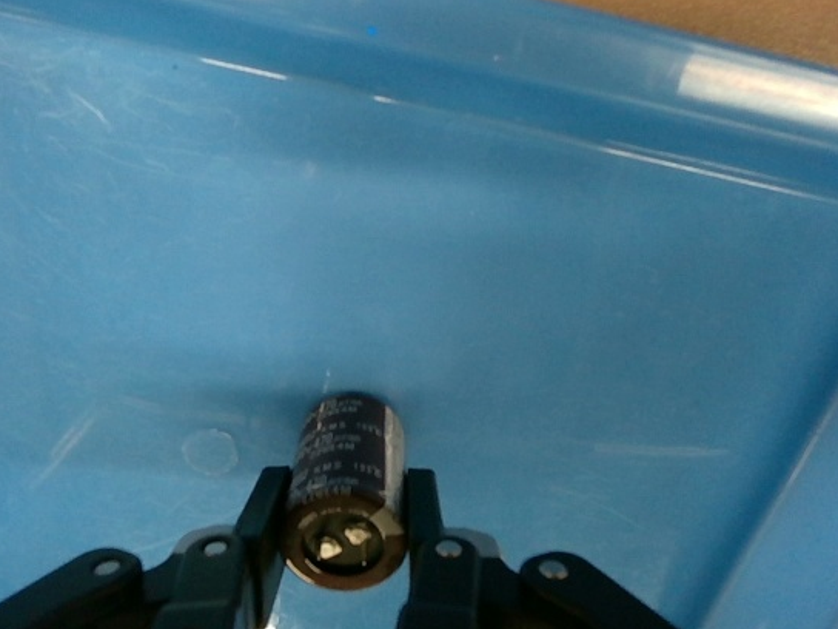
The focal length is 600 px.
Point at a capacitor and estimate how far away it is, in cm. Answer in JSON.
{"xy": [342, 528], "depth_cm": 13.2}
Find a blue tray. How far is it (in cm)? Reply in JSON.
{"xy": [219, 178], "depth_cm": 14.5}
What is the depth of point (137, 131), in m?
0.141
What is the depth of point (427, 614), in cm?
9.1
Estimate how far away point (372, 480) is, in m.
0.136
